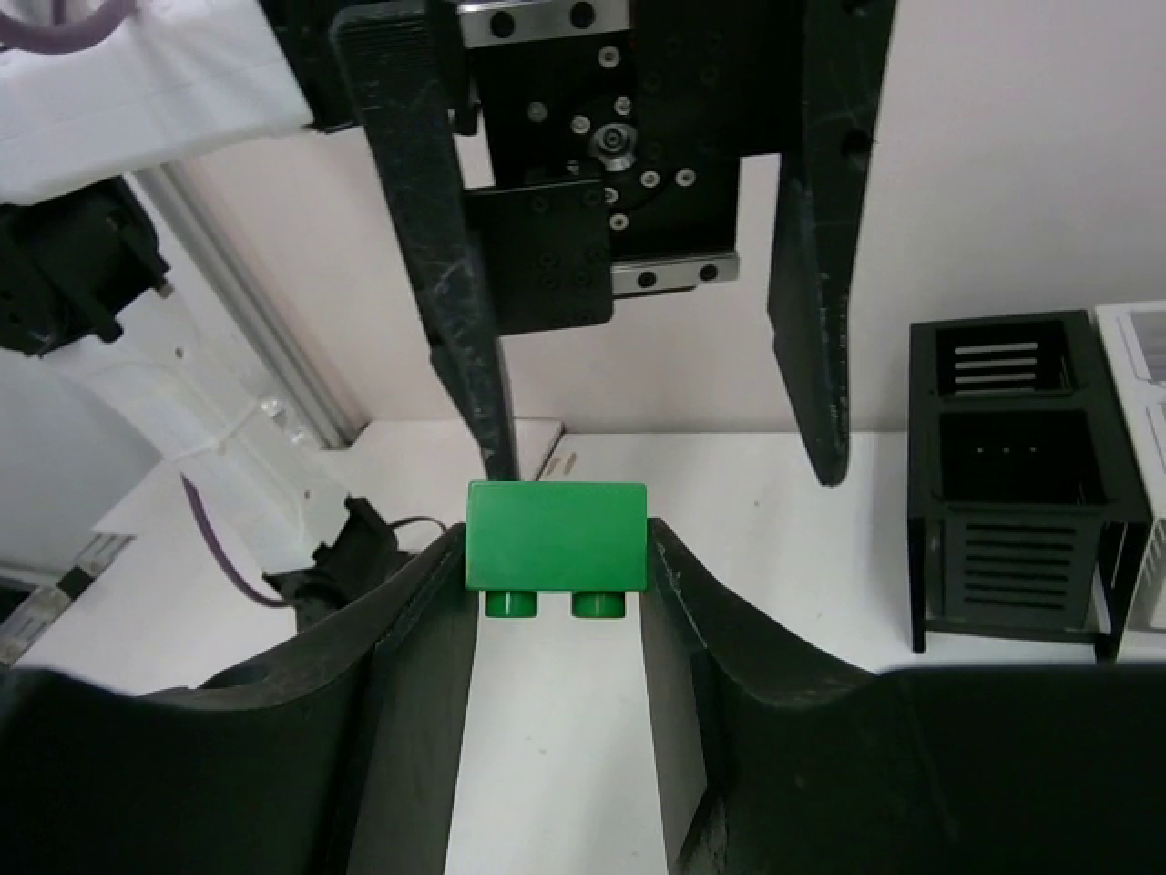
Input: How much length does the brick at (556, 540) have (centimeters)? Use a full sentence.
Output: End to end, the brick at (556, 540) spans about 3 centimetres.
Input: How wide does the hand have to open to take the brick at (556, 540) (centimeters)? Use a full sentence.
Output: From the image, the width of the brick at (556, 540) is estimated at 2 centimetres.
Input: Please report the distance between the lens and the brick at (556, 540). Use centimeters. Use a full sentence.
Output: Looking through the camera, the brick at (556, 540) is about 13 centimetres away.
